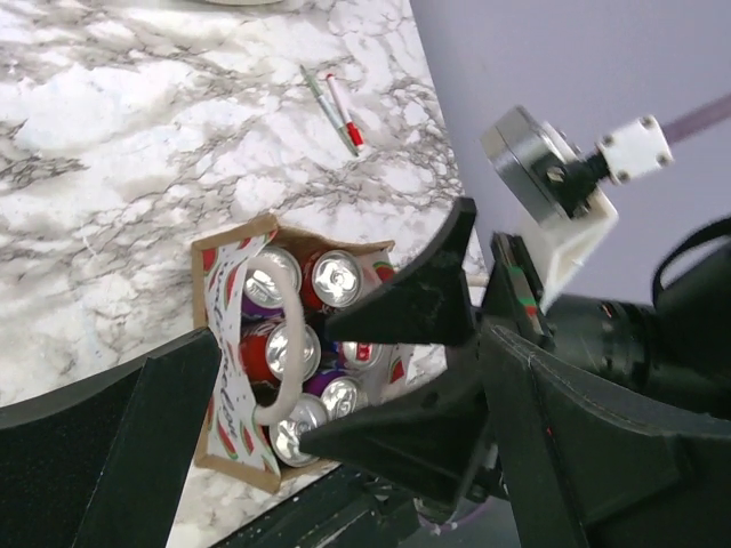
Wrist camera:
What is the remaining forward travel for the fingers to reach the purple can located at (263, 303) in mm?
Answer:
145 mm
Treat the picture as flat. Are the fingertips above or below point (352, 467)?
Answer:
above
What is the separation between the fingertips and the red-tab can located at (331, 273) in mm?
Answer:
272 mm
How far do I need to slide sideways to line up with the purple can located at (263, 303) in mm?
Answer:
left 80 mm
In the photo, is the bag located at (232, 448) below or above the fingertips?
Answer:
below
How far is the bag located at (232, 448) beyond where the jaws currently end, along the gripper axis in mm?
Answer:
52 mm
